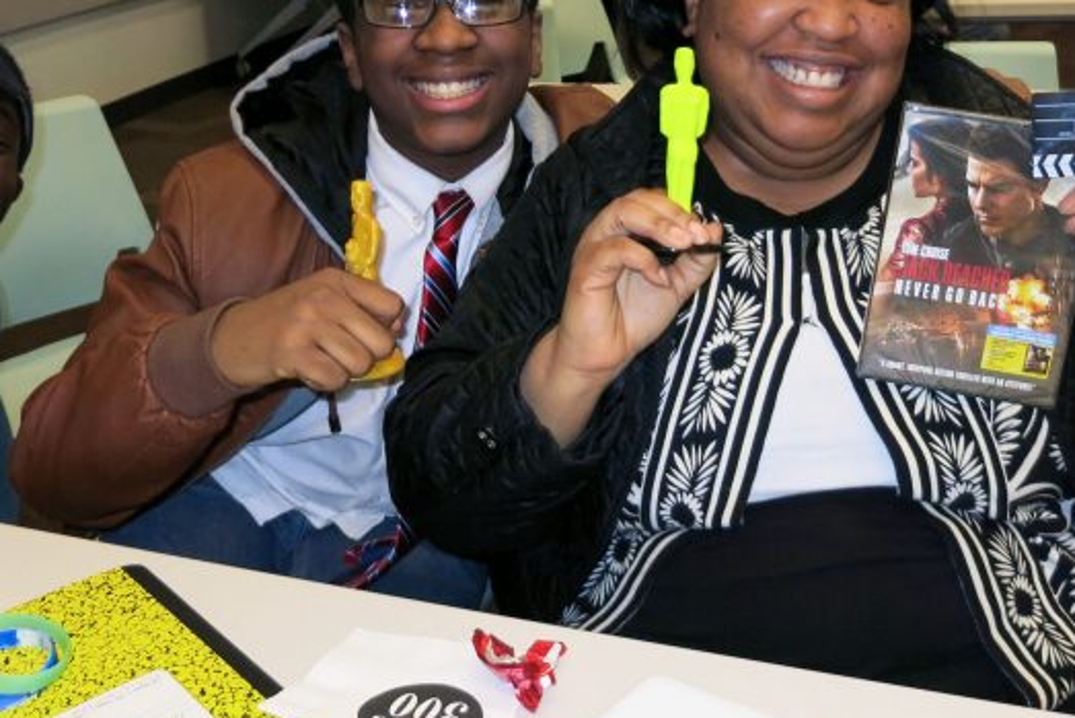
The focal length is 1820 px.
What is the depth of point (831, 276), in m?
1.28
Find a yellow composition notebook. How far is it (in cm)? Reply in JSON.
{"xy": [134, 704], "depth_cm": 99.0}
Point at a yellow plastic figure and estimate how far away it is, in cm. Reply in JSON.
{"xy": [366, 264], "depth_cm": 128.3}
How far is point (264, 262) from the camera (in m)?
1.40
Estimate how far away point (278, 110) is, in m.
1.45
